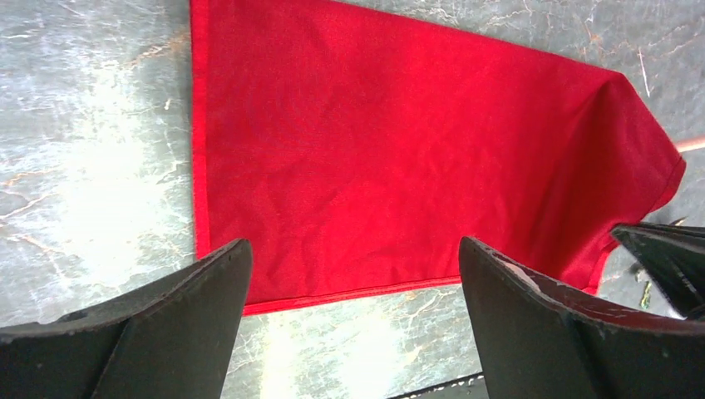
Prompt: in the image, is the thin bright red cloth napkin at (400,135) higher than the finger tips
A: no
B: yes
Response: B

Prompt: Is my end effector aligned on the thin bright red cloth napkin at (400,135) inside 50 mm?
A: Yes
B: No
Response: B

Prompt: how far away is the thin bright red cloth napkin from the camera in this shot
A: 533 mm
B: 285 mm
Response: B

